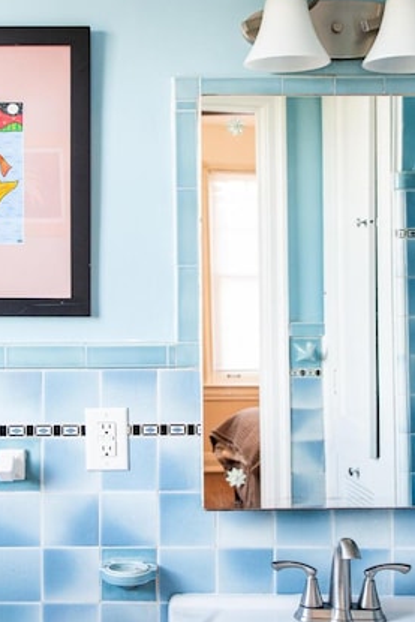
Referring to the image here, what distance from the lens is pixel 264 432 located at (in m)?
1.82

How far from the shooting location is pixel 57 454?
1830mm

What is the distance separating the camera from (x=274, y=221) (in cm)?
181

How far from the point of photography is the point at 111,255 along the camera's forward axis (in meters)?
1.83

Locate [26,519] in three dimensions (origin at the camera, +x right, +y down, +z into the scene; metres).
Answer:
(-0.35, 0.40, 1.83)

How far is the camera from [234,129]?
5.93 feet

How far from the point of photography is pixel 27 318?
1829mm

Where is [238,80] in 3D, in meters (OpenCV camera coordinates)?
(0.06, -0.43, 1.82)

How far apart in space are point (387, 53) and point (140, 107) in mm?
466

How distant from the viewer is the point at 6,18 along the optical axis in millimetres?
1812

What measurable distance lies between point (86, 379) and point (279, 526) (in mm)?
463

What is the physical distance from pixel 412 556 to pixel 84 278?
82 centimetres

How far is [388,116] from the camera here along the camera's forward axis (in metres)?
1.81

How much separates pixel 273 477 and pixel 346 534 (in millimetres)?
189

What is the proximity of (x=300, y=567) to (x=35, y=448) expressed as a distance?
1.77ft

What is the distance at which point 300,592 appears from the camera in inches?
72.9

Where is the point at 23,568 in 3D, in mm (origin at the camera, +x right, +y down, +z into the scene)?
(-351, 490, 1826)

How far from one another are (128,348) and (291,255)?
0.35 metres
